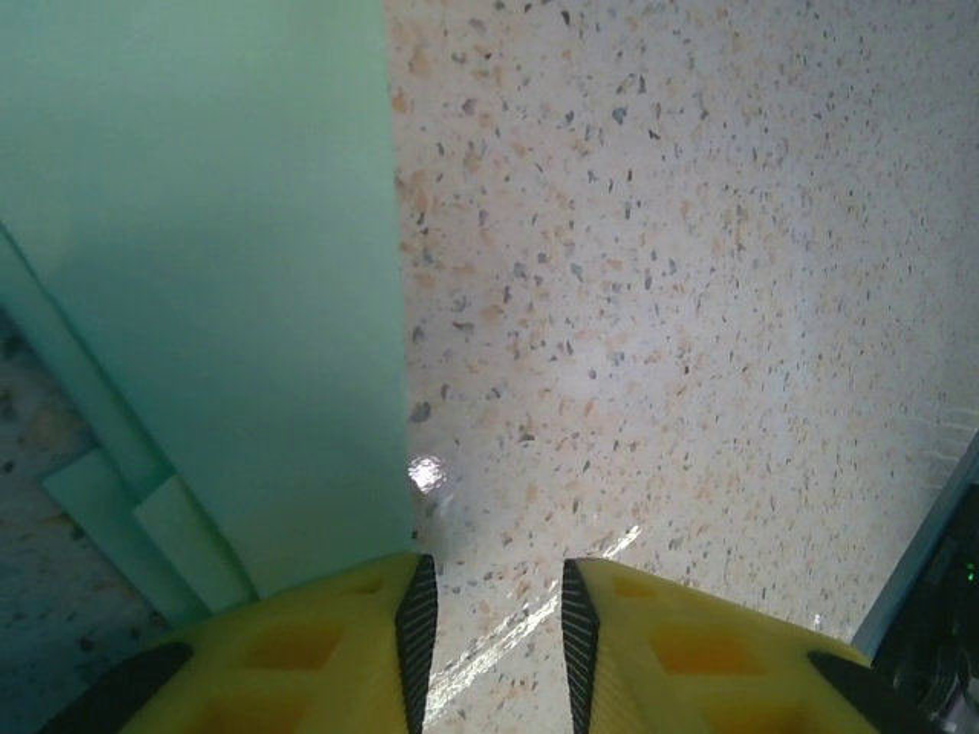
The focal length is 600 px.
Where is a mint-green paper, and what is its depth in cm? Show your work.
Location: (199, 161)
Opposite edges: (57, 302), (398, 287)
Size in the image = sqrt((398 - 57)^2 + (302 - 287)^2) = 341 px
True size ≈ 4.1 cm
Distance = focal length * true size / size in the image = 600 * 4.1 / 341 = 7.2 cm
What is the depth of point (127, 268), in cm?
6.5
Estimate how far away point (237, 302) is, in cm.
7.3
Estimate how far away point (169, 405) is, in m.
0.067
